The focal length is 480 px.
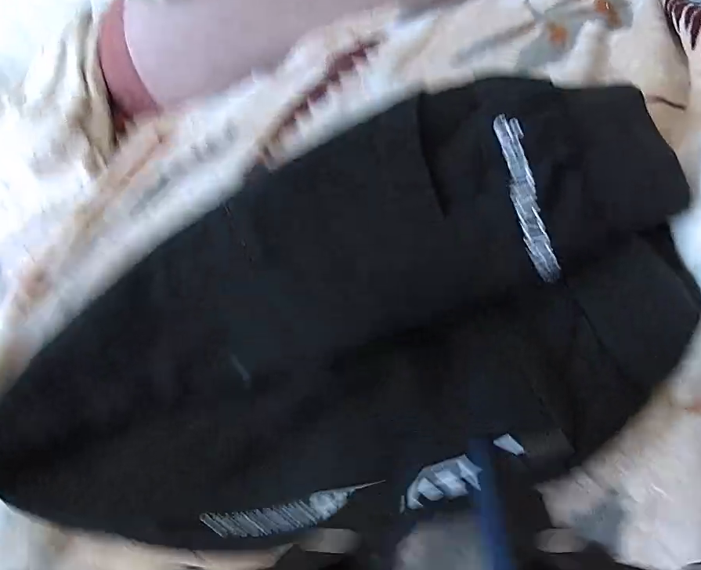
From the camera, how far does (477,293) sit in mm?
181

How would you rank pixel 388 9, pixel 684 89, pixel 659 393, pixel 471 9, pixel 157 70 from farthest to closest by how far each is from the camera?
pixel 157 70 → pixel 388 9 → pixel 471 9 → pixel 684 89 → pixel 659 393

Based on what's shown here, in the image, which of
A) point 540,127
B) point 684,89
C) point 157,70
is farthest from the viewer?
point 157,70

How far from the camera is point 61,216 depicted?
0.570 m

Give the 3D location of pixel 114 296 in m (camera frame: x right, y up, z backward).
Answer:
(-0.136, -0.004, -0.253)

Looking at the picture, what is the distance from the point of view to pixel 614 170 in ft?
0.517

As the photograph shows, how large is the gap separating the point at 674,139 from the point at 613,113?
0.135 feet

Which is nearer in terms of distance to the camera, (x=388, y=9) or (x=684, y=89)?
(x=684, y=89)

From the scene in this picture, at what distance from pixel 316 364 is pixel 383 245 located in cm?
5.9

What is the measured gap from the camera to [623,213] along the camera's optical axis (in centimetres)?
15.6

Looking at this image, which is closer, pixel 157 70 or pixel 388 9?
pixel 388 9

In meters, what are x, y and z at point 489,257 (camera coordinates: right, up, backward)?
(0.052, 0.011, -0.175)

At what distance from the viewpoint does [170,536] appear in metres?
0.204

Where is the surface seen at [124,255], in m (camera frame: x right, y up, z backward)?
(-0.206, 0.029, -0.403)

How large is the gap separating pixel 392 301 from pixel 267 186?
0.268ft

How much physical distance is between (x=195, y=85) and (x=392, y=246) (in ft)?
1.628

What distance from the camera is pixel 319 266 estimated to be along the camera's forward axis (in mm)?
203

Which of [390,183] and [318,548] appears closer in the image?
[318,548]

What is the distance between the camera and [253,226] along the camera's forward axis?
0.220 m

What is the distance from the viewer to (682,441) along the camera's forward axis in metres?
0.117

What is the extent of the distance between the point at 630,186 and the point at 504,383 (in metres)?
0.088

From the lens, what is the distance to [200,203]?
0.382 meters

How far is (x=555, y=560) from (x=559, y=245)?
124 mm
